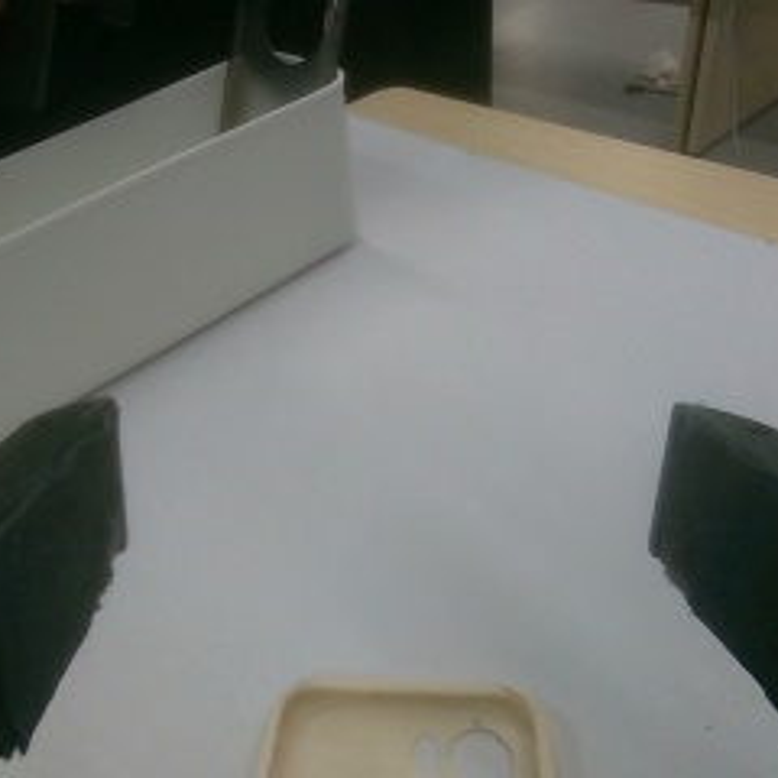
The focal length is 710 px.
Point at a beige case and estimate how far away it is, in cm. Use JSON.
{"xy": [354, 727], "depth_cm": 21.3}
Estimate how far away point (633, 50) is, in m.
2.254
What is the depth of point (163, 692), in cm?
23.5
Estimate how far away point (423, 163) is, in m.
0.478
